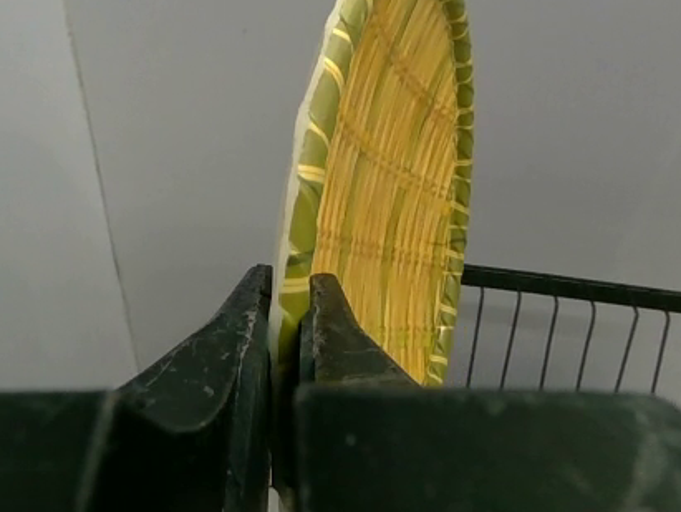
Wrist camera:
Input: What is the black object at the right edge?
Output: It is a black wire rack or basket with a thick top rail and thin bars.
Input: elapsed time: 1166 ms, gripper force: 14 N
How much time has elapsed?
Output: The elapsed time is 1166 ms.
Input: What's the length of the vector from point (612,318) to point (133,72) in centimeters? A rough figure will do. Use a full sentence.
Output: The distance from point (612,318) to point (133,72) is 39 cm.
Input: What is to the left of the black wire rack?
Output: A yellow woven plate with a green rim is to the left of the rack.
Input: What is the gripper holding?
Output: The rim of a woven plate
